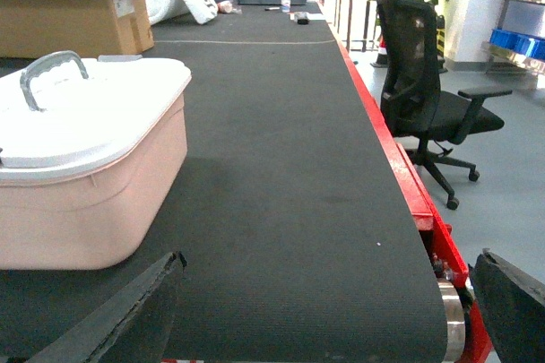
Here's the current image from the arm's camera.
Q1. Fingertips to the grey lid handle at 45,64, what's the distance, in millimetres? Format: JSON
A1. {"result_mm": 433}

